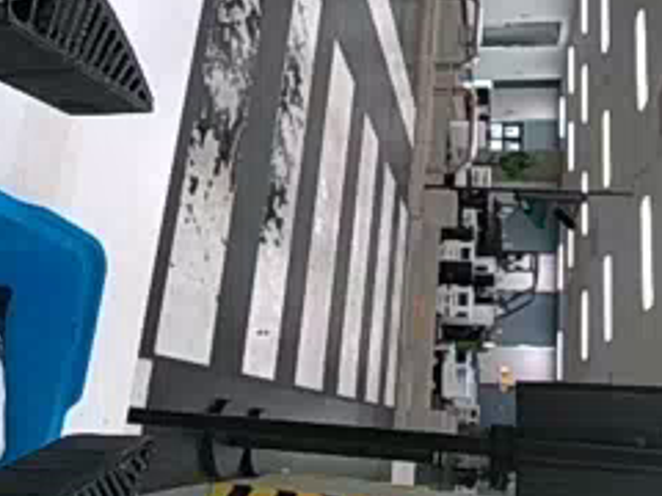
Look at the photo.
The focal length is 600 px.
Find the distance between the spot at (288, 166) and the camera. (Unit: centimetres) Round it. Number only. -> 314
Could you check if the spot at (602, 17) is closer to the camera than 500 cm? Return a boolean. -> false
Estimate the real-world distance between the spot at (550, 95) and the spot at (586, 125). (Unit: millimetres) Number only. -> 906
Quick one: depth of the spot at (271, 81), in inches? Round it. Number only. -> 114
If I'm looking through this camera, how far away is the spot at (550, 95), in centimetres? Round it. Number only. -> 885
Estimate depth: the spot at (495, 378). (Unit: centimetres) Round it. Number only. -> 953
